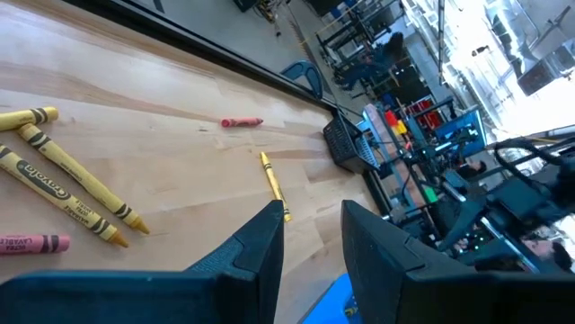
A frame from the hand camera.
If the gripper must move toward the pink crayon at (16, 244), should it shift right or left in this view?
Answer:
left
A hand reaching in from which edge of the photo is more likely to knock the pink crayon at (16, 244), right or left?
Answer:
left
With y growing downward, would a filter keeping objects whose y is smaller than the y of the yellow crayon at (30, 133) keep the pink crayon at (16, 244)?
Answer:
no
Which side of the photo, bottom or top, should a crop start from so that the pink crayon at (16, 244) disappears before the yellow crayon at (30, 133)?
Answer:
bottom
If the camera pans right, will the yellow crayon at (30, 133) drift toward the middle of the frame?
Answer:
no
